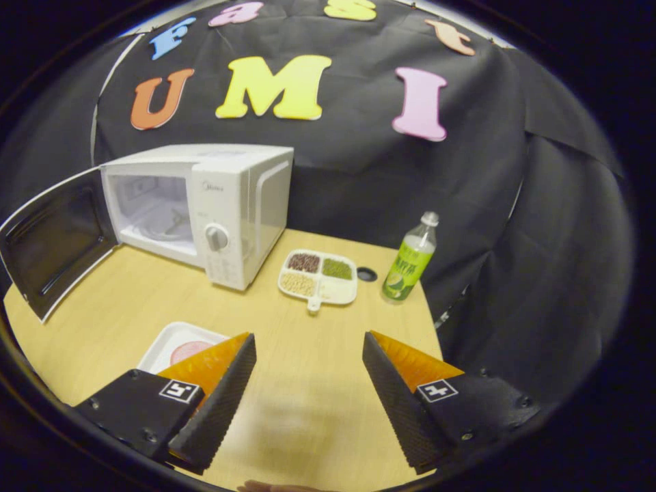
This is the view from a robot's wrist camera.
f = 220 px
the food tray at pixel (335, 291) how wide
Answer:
My estimate is 161 millimeters.
